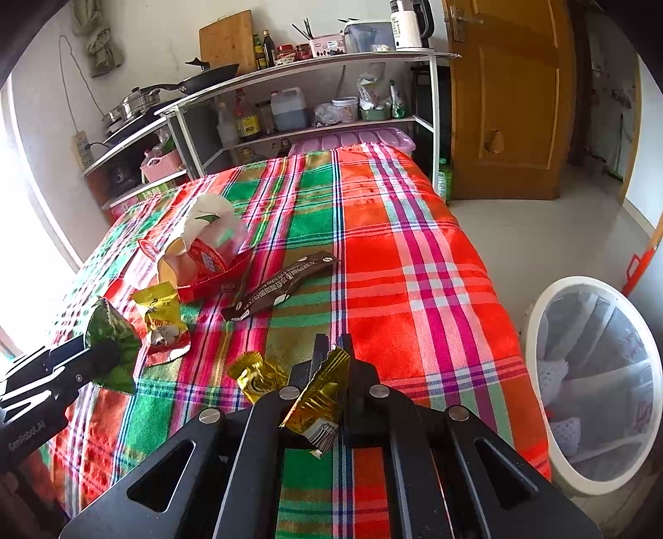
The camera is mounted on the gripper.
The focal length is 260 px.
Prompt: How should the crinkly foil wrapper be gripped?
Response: Gently, pinching it without tearing

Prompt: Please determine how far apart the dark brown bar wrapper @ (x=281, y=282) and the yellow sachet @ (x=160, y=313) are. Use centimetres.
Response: 9.6 cm

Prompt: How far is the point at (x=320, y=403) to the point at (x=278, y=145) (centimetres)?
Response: 132.4 cm

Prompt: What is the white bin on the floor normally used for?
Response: Holding trash

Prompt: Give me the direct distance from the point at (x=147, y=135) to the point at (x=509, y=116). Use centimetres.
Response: 169.7 cm

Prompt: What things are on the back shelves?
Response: Pans, bottles, jars, a cutting board, a kettle and containers

